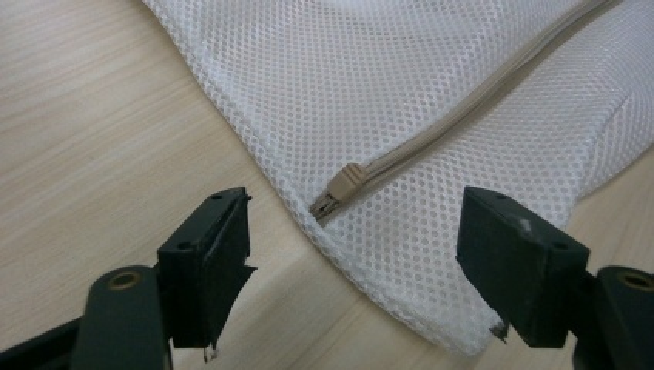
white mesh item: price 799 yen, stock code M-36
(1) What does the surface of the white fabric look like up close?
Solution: It is a mesh covered in many tiny, closely spaced holes.
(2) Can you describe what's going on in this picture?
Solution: A white mesh item with a beige zipper lies on a light wood-grain surface. Two dark gripper fingers with worn edges reach in from the left and right sides, with the zipper's pull in view between them.
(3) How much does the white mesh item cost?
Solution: 799 yen
(4) The point at <53, 36> from the point at <353, 37>, distance? Give it in cm.
Solution: I'd say 17.0 centimetres.
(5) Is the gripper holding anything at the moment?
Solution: No, its fingers are open and nothing is gripped between them.
(6) What's the extra depth of the point at <53, 36> beyond the point at <428, 343>? Give it in cm.
Solution: Just about 5.8 centimetres.
(7) Camera distance of the point at <457, 153>? Give it in cm.
Solution: Roughly 16.6 centimetres from the viewpoint.
(8) Depth-wise, how much farther is the point at <353, 37> than the beige zip at <432, 142>? Give it in cm.
Solution: About 3.2 centimetres further away.
